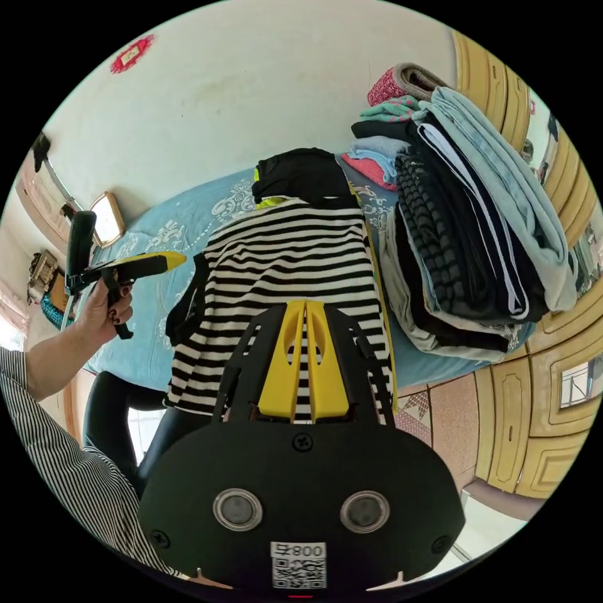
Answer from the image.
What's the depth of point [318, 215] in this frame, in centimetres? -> 37.8
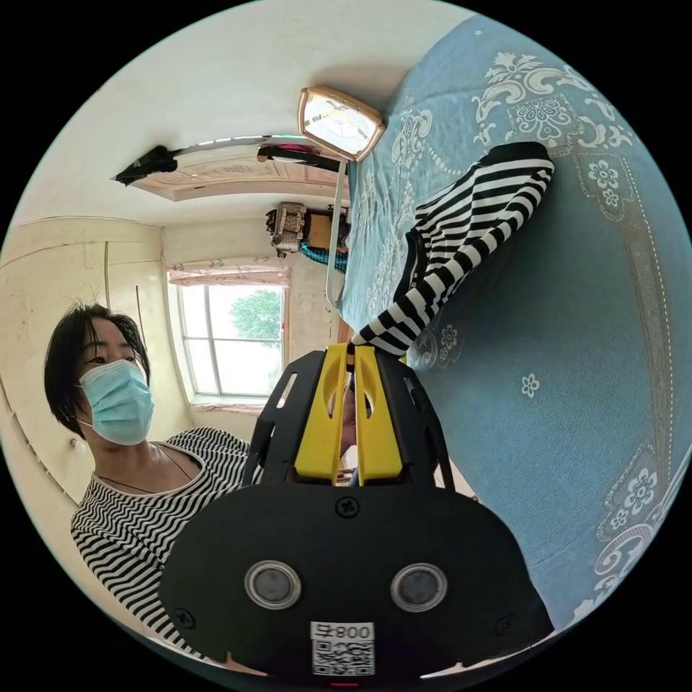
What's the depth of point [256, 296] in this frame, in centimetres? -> 381.9
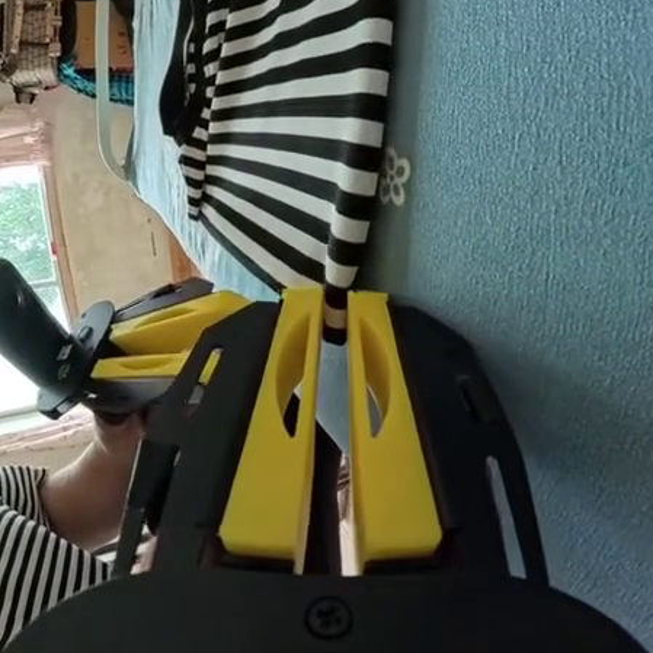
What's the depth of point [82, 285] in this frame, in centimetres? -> 350.5
